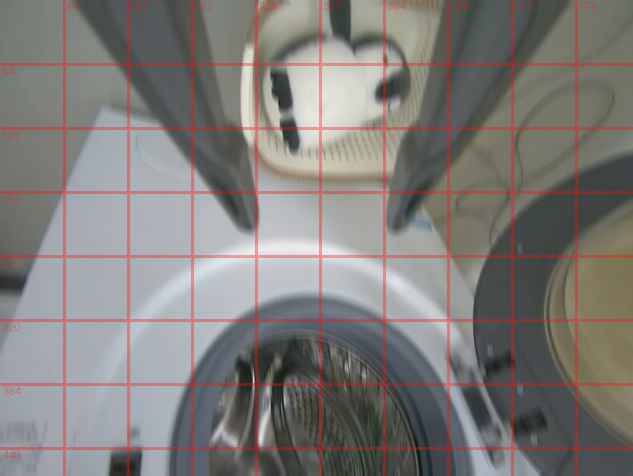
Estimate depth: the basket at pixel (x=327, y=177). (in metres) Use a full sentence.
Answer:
Measured from the camera, the basket at pixel (x=327, y=177) is 0.498 meters away.
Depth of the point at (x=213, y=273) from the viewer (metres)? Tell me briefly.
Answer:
The depth of the point at (x=213, y=273) is 0.391 meters.
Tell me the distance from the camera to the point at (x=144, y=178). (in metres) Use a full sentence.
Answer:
Seen from the camera, the point at (x=144, y=178) lies at a depth of 0.422 meters.
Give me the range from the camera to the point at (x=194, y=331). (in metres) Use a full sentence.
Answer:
The picture puts the point at (x=194, y=331) at a depth of 0.340 meters.
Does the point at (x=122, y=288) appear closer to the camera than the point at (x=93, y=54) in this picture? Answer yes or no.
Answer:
yes
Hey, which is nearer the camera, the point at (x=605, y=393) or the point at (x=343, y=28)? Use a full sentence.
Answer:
Between the point at (x=343, y=28) and the point at (x=605, y=393), the nearer to the camera turns out to be the point at (x=605, y=393).
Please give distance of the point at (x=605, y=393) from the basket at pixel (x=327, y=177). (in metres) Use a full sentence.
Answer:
The point at (x=605, y=393) and the basket at pixel (x=327, y=177) sit about 0.430 meters from each other.
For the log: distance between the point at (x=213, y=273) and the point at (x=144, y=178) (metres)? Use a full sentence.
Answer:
The point at (x=213, y=273) and the point at (x=144, y=178) are 0.157 meters apart.
